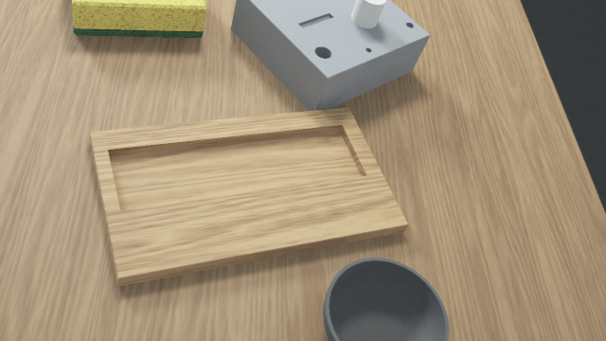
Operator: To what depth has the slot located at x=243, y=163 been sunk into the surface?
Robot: 0.7 centimeters
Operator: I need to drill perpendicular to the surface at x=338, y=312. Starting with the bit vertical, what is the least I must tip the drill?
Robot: 38 degrees
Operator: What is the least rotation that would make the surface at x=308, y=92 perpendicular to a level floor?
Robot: 0 degrees
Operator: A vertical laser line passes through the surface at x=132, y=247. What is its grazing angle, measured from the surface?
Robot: 90 degrees
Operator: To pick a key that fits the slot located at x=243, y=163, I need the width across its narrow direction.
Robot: 5.2 centimeters
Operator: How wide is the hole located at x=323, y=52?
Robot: 1.4 centimeters
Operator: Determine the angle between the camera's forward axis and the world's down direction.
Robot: 41 degrees
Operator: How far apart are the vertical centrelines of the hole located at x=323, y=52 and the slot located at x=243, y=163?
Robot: 11.3 centimeters
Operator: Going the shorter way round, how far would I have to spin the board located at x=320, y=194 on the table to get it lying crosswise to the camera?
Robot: 20 degrees
